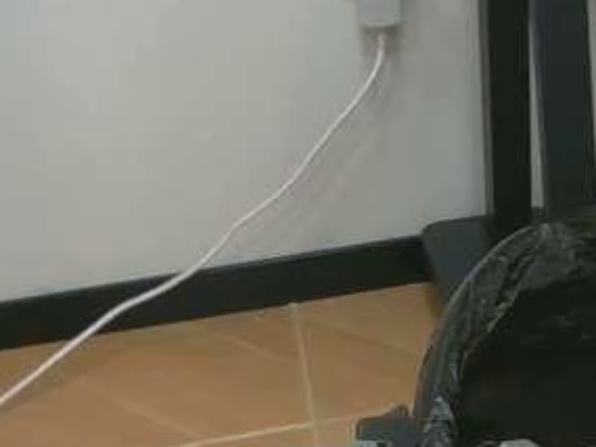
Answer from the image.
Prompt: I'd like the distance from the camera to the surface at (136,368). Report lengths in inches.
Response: 35.6 in

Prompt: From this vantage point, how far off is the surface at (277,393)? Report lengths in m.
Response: 0.824 m

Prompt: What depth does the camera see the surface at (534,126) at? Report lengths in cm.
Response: 89.9 cm

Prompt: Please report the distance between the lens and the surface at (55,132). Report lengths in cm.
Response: 88.8 cm

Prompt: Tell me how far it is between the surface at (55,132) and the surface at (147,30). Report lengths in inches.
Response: 5.8 in

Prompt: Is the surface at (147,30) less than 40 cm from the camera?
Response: no

